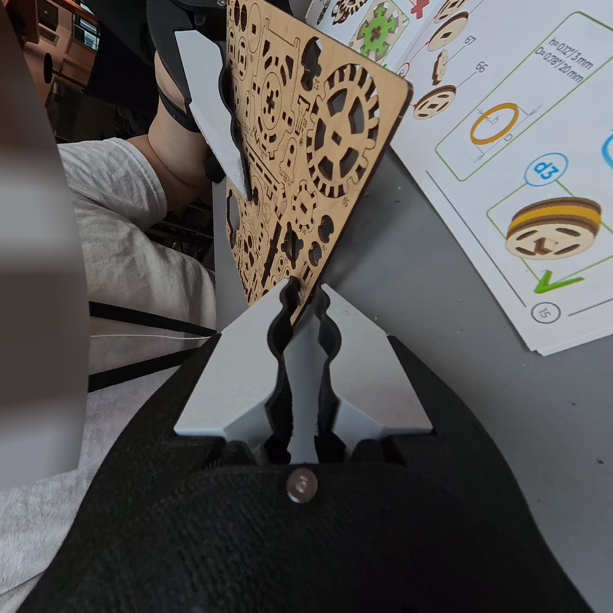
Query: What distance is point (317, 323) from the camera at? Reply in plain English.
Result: The z-distance from the camera to point (317, 323) is 16cm.
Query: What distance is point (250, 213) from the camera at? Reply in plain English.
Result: The z-distance from the camera to point (250, 213) is 19cm.
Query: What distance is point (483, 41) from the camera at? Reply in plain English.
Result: The z-distance from the camera to point (483, 41) is 10cm.
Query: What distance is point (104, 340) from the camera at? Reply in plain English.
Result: The z-distance from the camera to point (104, 340) is 26cm.
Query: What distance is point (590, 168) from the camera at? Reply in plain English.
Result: The z-distance from the camera to point (590, 168) is 7cm.
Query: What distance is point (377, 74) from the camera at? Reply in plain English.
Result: The z-distance from the camera to point (377, 74) is 8cm.
